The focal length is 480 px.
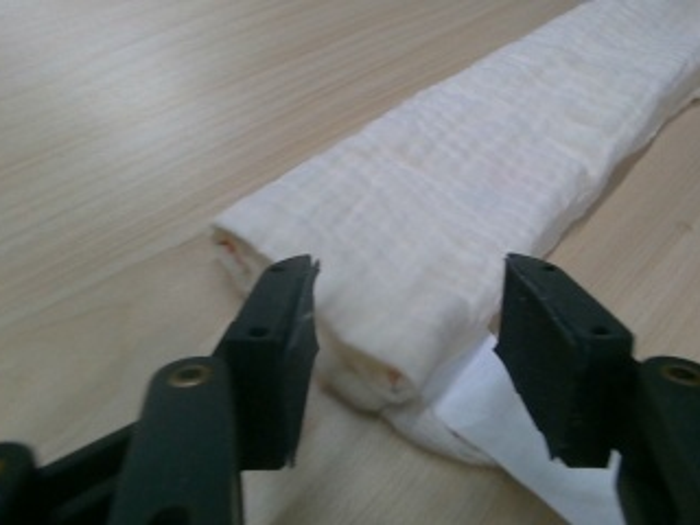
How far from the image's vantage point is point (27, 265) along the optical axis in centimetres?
14.6

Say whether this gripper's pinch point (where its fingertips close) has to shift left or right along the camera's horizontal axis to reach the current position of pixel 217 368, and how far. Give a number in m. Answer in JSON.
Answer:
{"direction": "left", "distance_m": 0.032}

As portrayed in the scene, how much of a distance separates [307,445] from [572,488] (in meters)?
0.071

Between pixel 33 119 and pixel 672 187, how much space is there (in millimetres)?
253

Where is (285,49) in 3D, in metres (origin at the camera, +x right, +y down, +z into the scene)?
(-0.030, -0.098, 0.219)

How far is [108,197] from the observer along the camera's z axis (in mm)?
163

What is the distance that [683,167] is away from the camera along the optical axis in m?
0.197

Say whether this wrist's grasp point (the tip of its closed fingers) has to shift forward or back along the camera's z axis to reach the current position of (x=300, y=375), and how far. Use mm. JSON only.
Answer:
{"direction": "back", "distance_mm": 31}

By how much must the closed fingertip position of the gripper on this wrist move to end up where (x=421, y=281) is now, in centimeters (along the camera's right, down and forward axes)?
(0.7, -0.3, 1.5)

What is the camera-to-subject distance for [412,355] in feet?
0.386

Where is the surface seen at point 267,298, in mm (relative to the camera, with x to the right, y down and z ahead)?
(-14, 6, 82)

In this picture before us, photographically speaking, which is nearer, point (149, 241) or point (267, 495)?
point (267, 495)

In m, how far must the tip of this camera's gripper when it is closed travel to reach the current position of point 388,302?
0.012

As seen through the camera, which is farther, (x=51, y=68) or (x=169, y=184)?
(x=51, y=68)

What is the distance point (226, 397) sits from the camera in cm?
6.4

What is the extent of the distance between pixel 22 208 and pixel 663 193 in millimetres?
236

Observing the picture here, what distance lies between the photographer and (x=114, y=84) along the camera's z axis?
0.196 metres

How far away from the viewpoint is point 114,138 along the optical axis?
0.587 ft

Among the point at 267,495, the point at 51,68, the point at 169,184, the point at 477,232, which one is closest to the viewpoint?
the point at 267,495

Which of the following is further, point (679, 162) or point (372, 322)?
point (679, 162)

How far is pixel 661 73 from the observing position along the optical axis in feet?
0.626

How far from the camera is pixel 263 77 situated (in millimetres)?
206

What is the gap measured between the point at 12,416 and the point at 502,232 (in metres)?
0.141

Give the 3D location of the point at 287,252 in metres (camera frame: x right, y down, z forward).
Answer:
(-0.015, -0.002, 0.118)

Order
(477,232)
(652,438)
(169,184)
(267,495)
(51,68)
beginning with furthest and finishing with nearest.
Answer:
(51,68), (169,184), (477,232), (267,495), (652,438)

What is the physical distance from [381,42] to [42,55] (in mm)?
148

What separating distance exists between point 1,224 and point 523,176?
0.169 m
